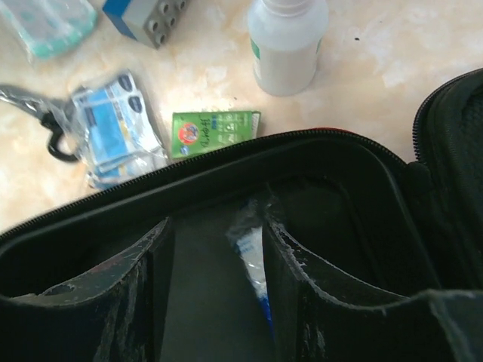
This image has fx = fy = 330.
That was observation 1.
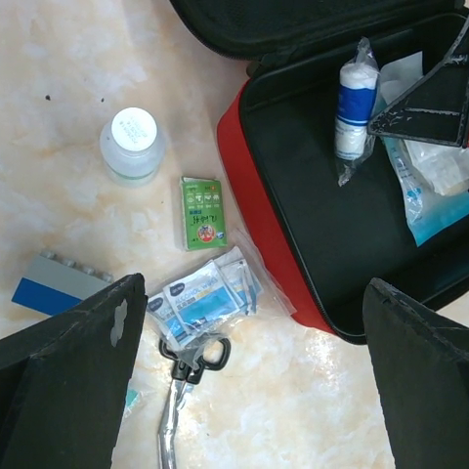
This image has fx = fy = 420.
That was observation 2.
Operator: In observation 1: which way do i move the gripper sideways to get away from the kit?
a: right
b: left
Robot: b
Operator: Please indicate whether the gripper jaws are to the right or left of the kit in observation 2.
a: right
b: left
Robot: b
